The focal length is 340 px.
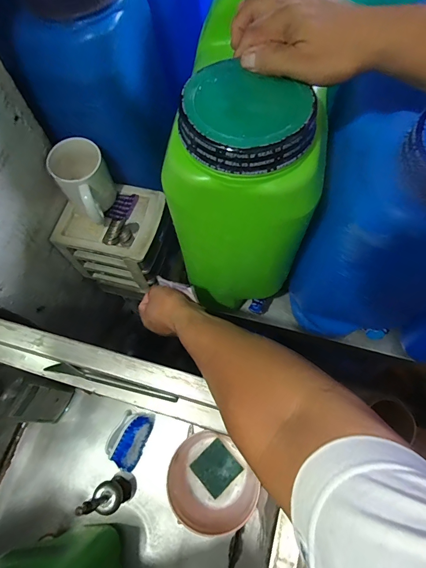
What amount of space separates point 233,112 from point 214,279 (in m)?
0.261

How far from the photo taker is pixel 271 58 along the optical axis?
0.293 metres

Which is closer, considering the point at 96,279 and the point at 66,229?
the point at 66,229

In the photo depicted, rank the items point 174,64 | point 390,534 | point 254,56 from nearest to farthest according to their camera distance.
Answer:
point 390,534 < point 254,56 < point 174,64

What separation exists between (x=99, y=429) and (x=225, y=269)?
540mm

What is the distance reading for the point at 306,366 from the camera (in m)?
0.293

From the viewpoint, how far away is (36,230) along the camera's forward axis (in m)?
0.554

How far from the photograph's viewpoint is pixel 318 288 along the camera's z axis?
502 millimetres

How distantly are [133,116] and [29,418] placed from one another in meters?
0.615

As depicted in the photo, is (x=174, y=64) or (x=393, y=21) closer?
(x=393, y=21)

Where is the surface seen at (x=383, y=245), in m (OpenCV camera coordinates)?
(0.165, -0.037, 0.329)

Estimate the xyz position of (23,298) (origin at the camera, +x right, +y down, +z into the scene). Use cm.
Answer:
(-31.3, 2.4, 56.0)

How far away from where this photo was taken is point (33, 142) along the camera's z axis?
1.633ft

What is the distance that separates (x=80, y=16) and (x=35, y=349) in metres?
0.399

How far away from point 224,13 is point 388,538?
0.515 m

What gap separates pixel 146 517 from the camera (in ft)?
2.329

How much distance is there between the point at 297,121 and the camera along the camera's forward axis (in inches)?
11.12

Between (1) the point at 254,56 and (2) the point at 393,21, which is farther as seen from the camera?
(1) the point at 254,56

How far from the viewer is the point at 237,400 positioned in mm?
282

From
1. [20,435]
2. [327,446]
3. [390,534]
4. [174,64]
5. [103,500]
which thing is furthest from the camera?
[20,435]

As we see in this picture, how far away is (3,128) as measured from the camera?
442mm

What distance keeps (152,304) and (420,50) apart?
388 mm

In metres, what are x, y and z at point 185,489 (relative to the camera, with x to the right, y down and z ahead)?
(-0.052, 0.390, 0.644)
